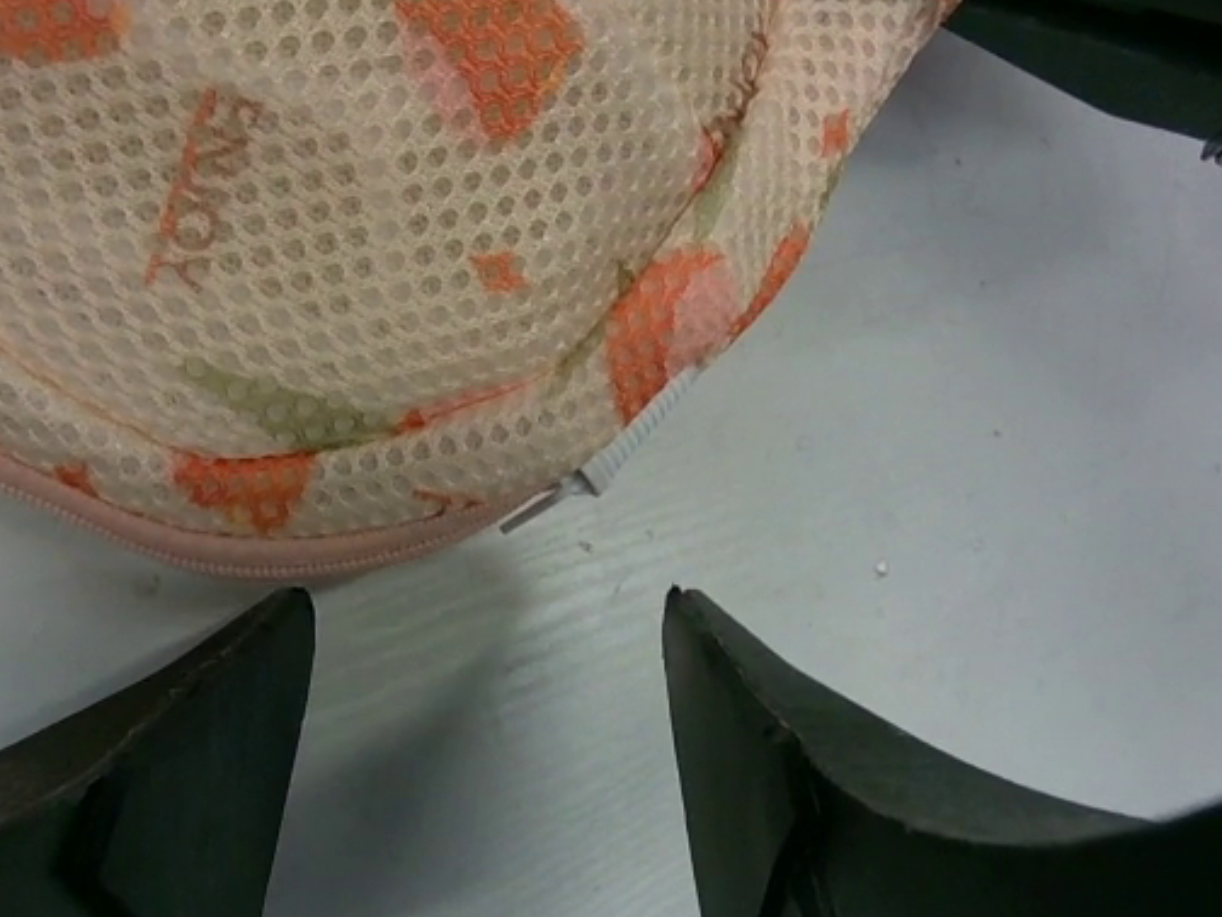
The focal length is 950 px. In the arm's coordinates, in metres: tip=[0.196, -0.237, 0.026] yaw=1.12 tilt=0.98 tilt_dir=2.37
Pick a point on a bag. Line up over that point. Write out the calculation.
Bag: pixel (255, 217)
Where the gripper would land: (461, 602)
Offset right in the image ≈ -0.042 m
Offset up in the image ≈ 0.051 m
Image right, in the arm's axes = (cos(yaw), sin(yaw)) = (cos(1.12), sin(1.12)) = (0.436, 0.900)
Image up, in the arm's axes = (-sin(yaw), cos(yaw)) = (-0.900, 0.436)
Move = offset right × image right + offset up × image up = -0.042 × (0.436, 0.900) + 0.051 × (-0.900, 0.436) = (-0.064, -0.016) m
Target = tip + move = (0.196, -0.237) + (-0.064, -0.016) = (0.132, -0.253) m
Distance to move = √((-0.064)² + (-0.016)²) = 0.066 m
Lined up already (within 0.02 m)? 0.066 ≥ 0.02, so no
